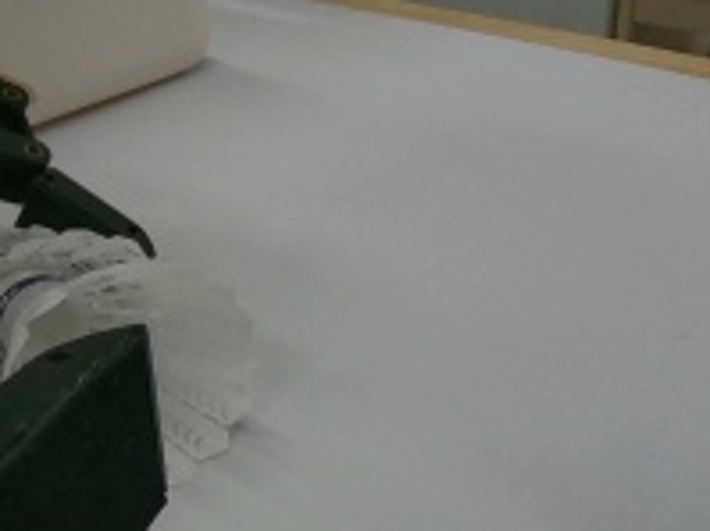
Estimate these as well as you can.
**What's the camera depth reading for the spot at (494, 432)? Report lengths in inches. Answer in JSON.**
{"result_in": 8}

**What's the depth to the spot at (554, 450)? Report lengths in inches. Answer in JSON.**
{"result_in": 8}

**What's the distance to the spot at (579, 233) from the camera position? Report lengths in inches. Answer in JSON.**
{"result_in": 11}

**I want the depth gap: how far behind the spot at (454, 457) is the spot at (94, 169)? Report lengths in inches. Answer in JSON.**
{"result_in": 7}

**depth from camera for the spot at (615, 254)
Report lengths in inches. Answer in JSON.**
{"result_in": 11}

**How far from the camera would you say the spot at (522, 208) is? Report lengths in inches. Answer in JSON.**
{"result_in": 12}

